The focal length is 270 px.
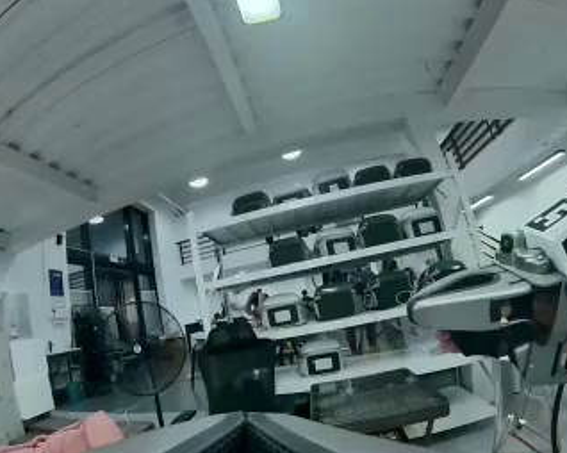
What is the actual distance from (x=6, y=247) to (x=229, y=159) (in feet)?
11.256

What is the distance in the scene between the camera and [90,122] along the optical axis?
5.987ft

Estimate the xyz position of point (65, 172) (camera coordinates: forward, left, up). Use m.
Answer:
(2.224, 2.158, 0.656)

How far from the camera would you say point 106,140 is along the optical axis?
207.9 cm

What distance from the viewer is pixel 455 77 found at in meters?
2.088

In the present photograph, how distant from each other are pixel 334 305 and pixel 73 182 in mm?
2771

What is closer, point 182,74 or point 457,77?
point 182,74

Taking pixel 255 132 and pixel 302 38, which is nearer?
pixel 302 38

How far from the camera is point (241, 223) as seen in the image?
6.349 ft

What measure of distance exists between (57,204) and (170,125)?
1.869 m

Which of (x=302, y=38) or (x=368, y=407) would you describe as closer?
(x=368, y=407)

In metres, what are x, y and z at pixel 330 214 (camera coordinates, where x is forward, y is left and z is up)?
(2.195, -0.380, 0.098)

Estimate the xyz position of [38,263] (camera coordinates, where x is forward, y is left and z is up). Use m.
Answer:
(3.141, 3.782, -0.397)

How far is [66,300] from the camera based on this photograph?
3.478 m

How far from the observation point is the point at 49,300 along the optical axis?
3.103 m

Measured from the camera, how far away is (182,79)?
5.934 ft

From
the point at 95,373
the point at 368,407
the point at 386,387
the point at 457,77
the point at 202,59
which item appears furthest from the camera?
the point at 95,373

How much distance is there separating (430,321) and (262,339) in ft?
4.977

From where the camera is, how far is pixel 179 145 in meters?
2.492

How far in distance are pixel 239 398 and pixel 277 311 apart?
0.682 metres

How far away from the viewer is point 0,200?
2099 mm

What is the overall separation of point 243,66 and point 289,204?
105.2 cm

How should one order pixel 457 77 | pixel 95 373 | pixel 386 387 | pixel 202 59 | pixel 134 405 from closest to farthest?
1. pixel 386 387
2. pixel 202 59
3. pixel 457 77
4. pixel 134 405
5. pixel 95 373
